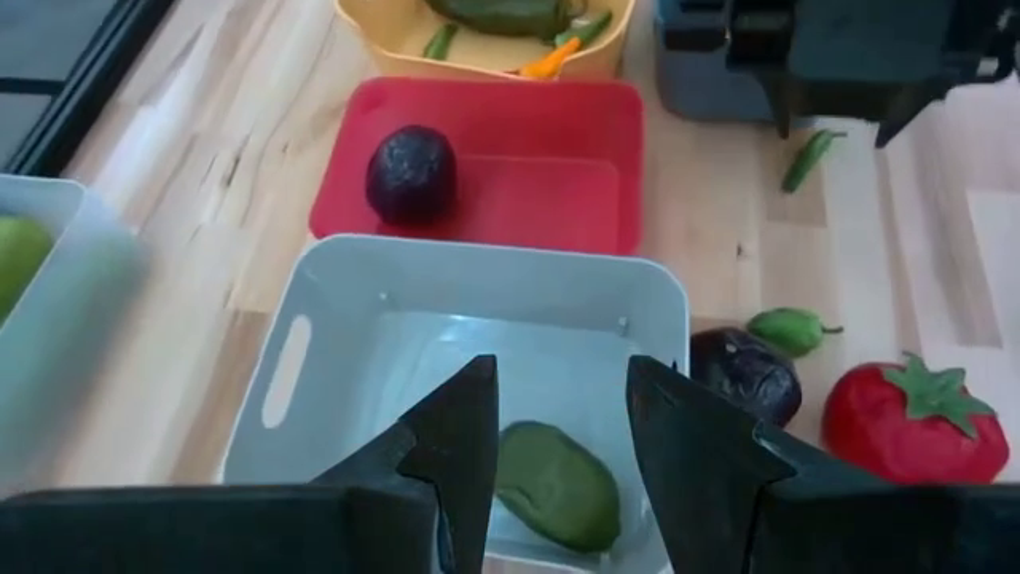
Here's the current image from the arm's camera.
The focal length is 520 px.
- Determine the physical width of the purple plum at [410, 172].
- 5.4 cm
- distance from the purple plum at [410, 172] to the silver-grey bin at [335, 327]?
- 10.3 cm
